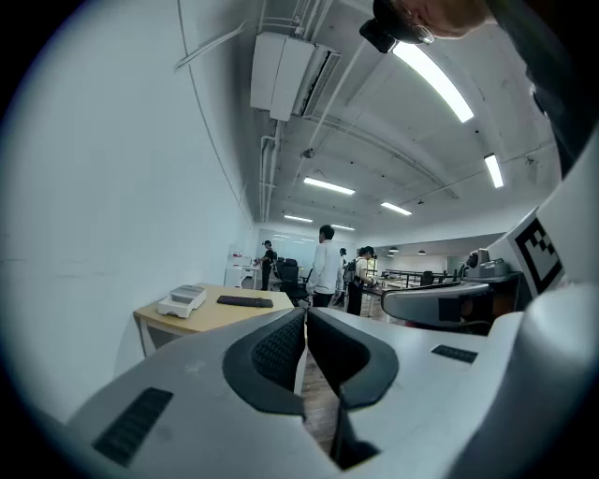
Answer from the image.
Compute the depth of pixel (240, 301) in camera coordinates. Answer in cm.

100.3 cm

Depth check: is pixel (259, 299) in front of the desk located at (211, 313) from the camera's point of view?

no

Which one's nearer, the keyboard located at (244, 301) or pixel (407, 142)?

the keyboard located at (244, 301)

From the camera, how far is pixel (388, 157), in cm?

259.5 cm

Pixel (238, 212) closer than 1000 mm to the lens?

no

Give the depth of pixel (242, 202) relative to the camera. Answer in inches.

117.5 in

